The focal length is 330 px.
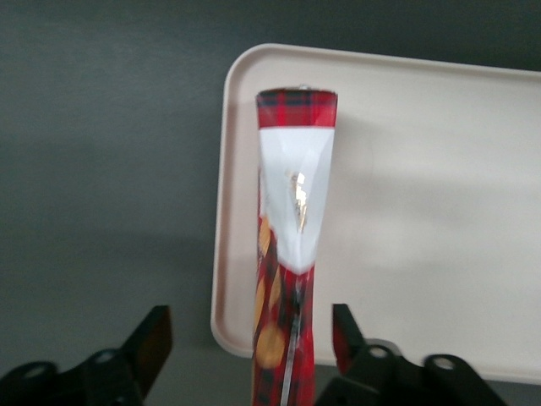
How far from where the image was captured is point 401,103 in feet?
0.86

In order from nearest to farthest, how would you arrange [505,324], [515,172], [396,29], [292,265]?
1. [292,265]
2. [396,29]
3. [515,172]
4. [505,324]

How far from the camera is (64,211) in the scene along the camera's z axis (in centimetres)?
28.7

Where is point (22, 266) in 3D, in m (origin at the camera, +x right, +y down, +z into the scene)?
(-0.230, 0.054, 0.300)

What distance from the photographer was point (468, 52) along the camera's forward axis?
0.25 meters

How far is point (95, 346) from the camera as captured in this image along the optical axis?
1.048 feet

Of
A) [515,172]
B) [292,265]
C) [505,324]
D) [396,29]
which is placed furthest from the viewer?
[505,324]

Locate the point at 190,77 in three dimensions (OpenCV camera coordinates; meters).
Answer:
(-0.065, -0.103, 0.259)

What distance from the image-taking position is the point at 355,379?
9.0cm

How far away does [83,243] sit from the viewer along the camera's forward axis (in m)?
0.29

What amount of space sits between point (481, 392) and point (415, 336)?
0.25 meters

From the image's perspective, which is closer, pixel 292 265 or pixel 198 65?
pixel 292 265

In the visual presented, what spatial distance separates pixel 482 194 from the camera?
0.28m

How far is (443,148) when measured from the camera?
27.1 cm

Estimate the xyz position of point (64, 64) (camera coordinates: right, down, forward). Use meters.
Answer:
(-0.165, -0.113, 0.258)

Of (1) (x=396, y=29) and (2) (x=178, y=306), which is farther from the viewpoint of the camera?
(2) (x=178, y=306)

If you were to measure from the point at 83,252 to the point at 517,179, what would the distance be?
0.39m

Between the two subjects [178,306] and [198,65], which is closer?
[198,65]

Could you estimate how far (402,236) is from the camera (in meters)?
0.29

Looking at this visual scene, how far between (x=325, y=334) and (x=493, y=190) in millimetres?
196

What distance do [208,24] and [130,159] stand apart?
125mm

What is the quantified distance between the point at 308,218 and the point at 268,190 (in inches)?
0.97

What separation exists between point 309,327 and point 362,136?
0.16m
